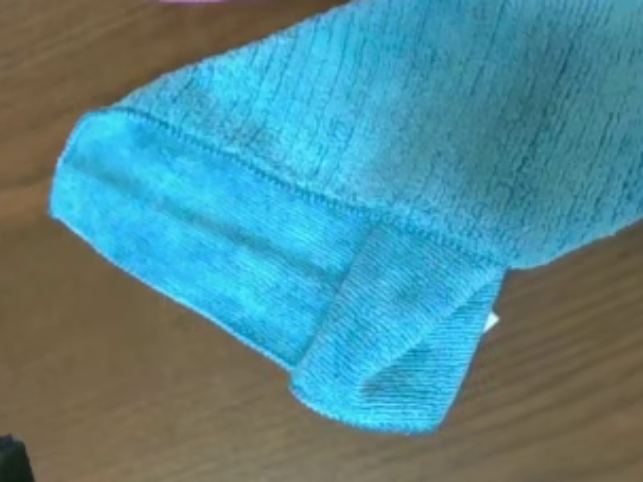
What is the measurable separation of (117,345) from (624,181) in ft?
0.688

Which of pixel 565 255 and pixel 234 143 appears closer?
pixel 565 255

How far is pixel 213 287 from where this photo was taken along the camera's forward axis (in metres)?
0.281

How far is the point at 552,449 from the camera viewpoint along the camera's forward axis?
0.801 ft

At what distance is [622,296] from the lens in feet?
0.814

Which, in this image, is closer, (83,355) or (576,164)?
(576,164)

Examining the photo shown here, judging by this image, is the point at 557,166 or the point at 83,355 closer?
the point at 557,166

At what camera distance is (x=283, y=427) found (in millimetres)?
269

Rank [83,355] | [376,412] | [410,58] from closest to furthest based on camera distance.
[376,412] → [410,58] → [83,355]

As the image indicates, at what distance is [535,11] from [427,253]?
9.9 centimetres

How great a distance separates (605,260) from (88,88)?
0.775ft

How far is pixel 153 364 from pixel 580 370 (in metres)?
0.168

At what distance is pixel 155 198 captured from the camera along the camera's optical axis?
0.962ft

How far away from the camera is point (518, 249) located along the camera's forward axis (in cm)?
23.8

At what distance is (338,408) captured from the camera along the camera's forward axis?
0.238 metres

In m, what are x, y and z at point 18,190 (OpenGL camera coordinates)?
(-0.137, 0.023, -0.318)

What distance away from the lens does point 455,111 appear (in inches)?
10.09

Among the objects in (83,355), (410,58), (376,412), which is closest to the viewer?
(376,412)

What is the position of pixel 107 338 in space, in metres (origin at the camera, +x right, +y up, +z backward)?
(-0.089, -0.041, -0.293)

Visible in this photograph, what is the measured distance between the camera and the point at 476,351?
25.7 cm

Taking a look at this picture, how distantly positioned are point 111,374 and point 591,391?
0.622ft

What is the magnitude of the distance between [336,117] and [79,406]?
0.522ft

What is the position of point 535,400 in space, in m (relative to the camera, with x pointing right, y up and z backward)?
(0.079, -0.058, -0.249)
